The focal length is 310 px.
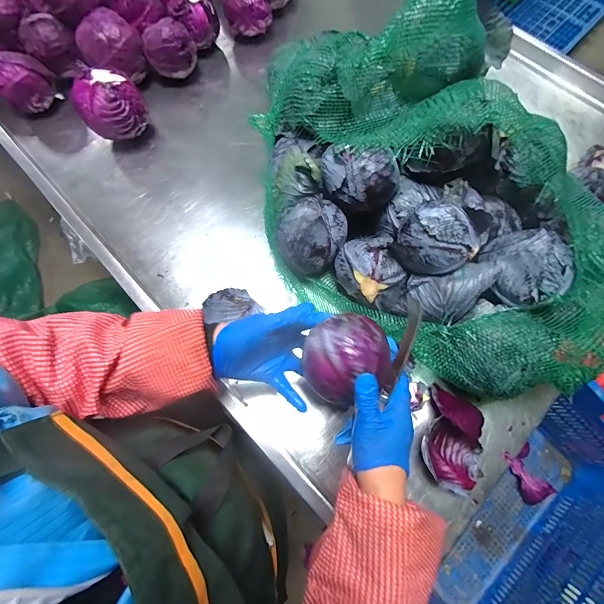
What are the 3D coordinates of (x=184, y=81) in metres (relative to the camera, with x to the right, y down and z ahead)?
(-0.287, -0.541, 0.756)

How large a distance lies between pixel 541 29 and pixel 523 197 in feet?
6.771

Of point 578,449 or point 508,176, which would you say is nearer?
point 508,176

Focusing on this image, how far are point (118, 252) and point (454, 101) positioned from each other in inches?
23.96

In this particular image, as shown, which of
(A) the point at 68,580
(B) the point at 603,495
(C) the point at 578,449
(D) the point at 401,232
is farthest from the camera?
(C) the point at 578,449

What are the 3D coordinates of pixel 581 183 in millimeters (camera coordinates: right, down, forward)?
(552, -233, 609)

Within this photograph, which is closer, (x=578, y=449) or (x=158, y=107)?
(x=158, y=107)

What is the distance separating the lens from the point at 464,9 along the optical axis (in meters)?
0.425

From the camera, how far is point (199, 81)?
2.534ft

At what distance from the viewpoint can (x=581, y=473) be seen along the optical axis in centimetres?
80.0

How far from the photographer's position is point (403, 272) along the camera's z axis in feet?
1.563

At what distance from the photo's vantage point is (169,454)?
1.083 ft

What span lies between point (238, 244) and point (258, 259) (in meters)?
0.048

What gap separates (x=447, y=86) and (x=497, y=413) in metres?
0.514

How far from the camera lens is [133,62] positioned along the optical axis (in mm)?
693

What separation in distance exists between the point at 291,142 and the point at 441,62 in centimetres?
25.1

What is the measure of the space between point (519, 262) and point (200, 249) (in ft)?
1.711

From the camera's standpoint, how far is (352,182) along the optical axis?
45.9cm

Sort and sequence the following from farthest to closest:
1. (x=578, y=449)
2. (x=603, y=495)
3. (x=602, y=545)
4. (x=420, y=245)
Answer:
(x=578, y=449), (x=603, y=495), (x=602, y=545), (x=420, y=245)

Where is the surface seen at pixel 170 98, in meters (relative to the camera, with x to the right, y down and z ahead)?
(-0.314, -0.484, 0.735)

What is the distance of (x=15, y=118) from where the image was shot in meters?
0.700

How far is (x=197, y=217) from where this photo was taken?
616 millimetres

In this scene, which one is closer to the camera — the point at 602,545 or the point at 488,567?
the point at 602,545
